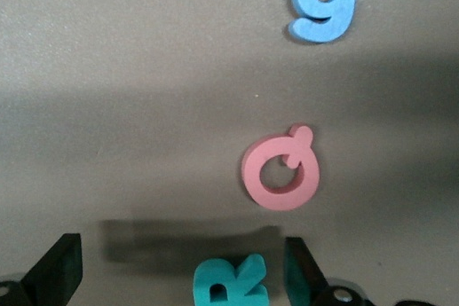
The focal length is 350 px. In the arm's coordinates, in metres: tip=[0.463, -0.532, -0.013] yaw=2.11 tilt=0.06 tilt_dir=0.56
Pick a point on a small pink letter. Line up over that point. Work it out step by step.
Small pink letter: pixel (294, 145)
Where the gripper would land: (183, 253)
Offset right in the picture ≈ 0.049 m
Offset up in the picture ≈ 0.055 m
Picture right, in the arm's axes = (cos(yaw), sin(yaw)) = (cos(2.11), sin(2.11)) = (-0.513, 0.858)
Picture up, in the arm's axes = (-sin(yaw), cos(yaw)) = (-0.858, -0.513)
Move = offset right * picture right + offset up * picture up = 0.049 * (-0.513, 0.858) + 0.055 * (-0.858, -0.513) = (-0.072, 0.014) m
New position = tip + move = (0.463, -0.532) + (-0.072, 0.014) = (0.391, -0.518) m
Length of the move = sqrt((-0.072)^2 + 0.014^2) = 0.073 m
Already lined up (within 0.02 m)? 0.073 >= 0.02, so no
